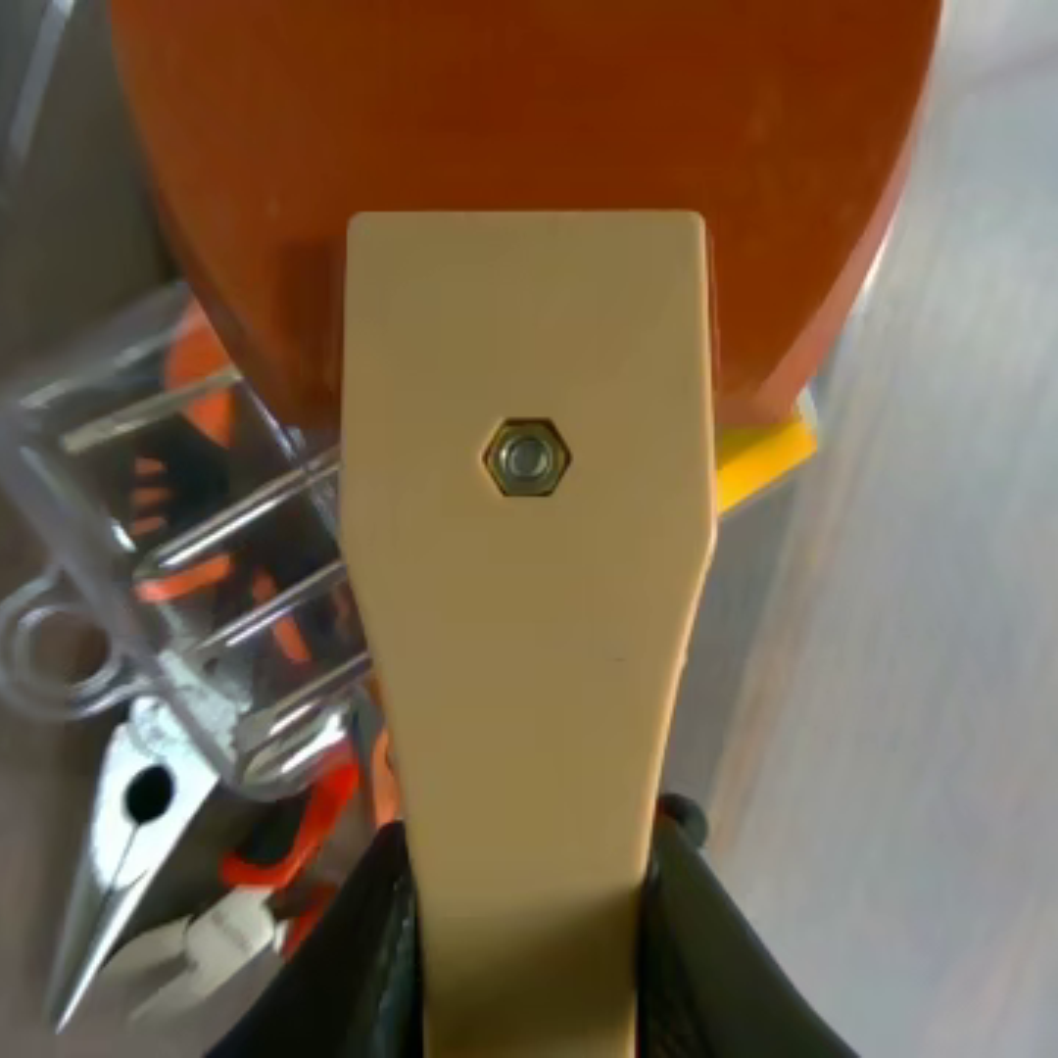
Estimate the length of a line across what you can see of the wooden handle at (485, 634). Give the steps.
Real span ≈ 2.6 cm
Opposite edges: (368, 634), (686, 634)
Apparent span = 686 − 368 = 318 px
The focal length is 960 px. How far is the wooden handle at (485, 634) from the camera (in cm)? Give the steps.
Depth = focal length × real span ÷ apparent span = 960 × 2.6 ÷ 318 = 7.8 cm
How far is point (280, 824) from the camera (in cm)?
16.7
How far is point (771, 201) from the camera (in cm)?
8.4
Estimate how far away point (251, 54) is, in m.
0.082
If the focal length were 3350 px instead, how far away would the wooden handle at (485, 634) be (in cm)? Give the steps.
Depth = focal length × real span ÷ apparent span = 3350 × 2.6 ÷ 318 = 27.4 cm
